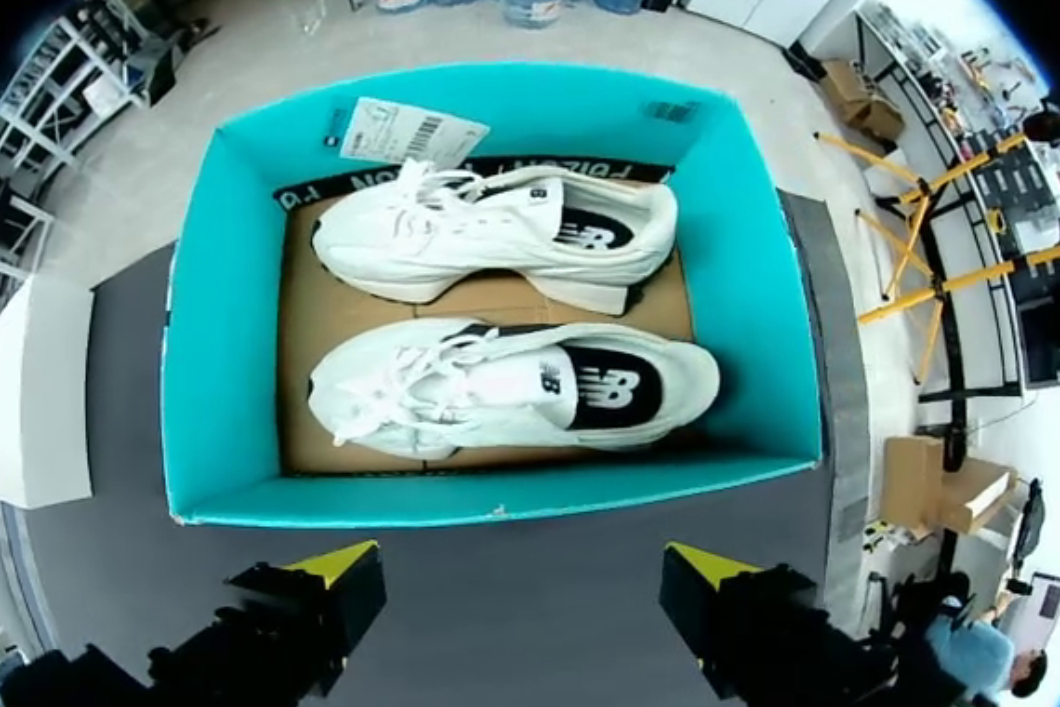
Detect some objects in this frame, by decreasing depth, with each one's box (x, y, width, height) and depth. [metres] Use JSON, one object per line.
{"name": "cardboard box", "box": [277, 199, 417, 275], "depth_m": 0.315}
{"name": "white sneaker", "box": [312, 160, 365, 154], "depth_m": 0.294}
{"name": "teal shoe box", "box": [160, 63, 662, 465], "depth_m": 0.249}
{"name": "white sneaker", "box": [309, 318, 411, 142], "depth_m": 0.239}

